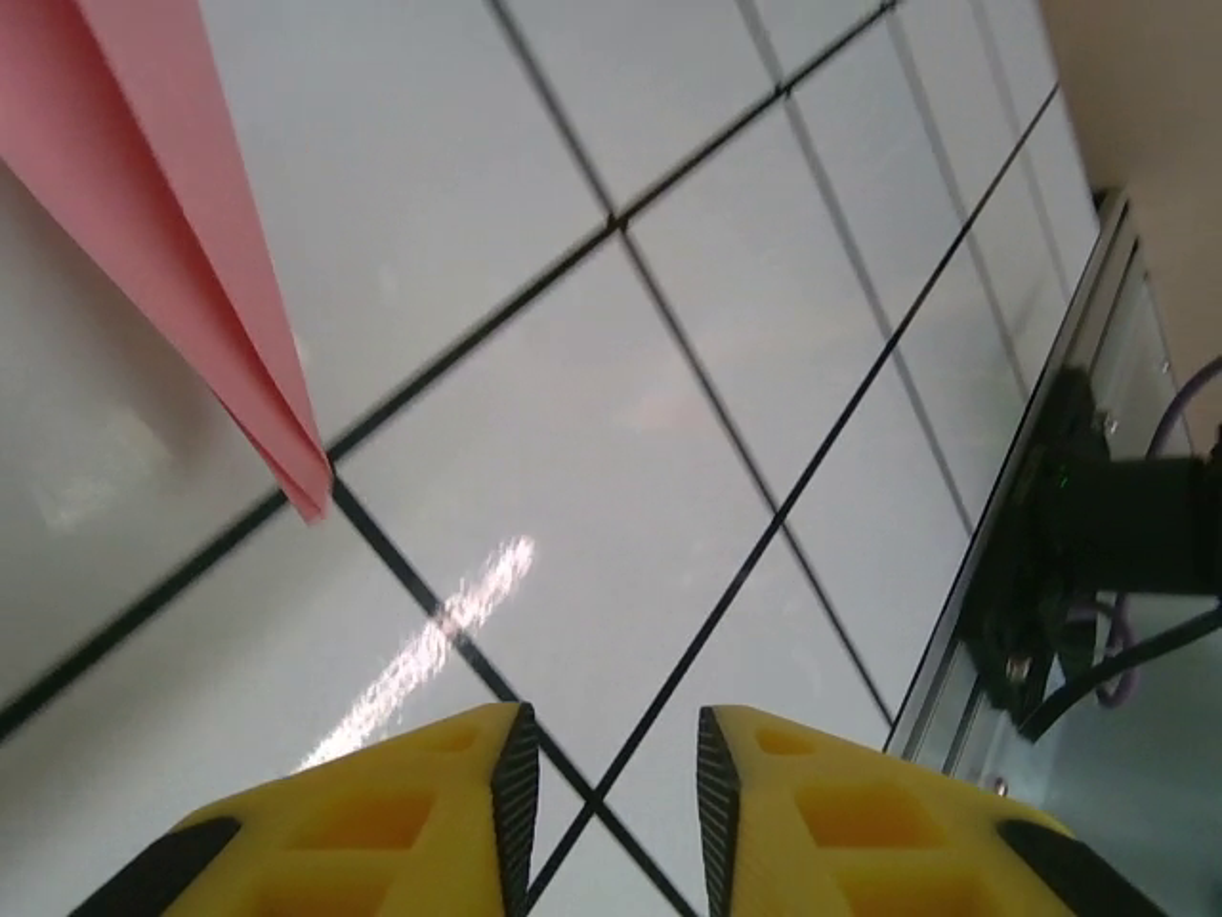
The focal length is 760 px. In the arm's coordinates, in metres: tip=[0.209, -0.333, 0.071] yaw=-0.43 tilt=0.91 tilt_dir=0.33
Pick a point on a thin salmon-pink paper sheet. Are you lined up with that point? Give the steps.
Thin salmon-pink paper sheet: pixel (117, 132)
Going straight down, the gripper lands at: (373, 673)
Gap right in the picture: about -0.048 m
Gap up in the picture: about 0.089 m
Picture right, in the arm's axes = (cos(yaw), sin(yaw)) = (cos(-0.43), sin(-0.43)) = (0.909, -0.417)
Picture up, in the arm's axes = (-sin(yaw), cos(yaw)) = (0.417, 0.909)
Move = gap right * picture right + gap up * picture up = -0.048 * (0.909, -0.417) + 0.089 * (0.417, 0.909) = (-0.007, 0.101) m
Target = tip + move = (0.209, -0.333) + (-0.007, 0.101) = (0.202, -0.232) m
Distance to move = sqrt((-0.007)^2 + 0.101^2) = 0.101 m
Lined up (within 0.02 m)? 0.101 >= 0.02, so no
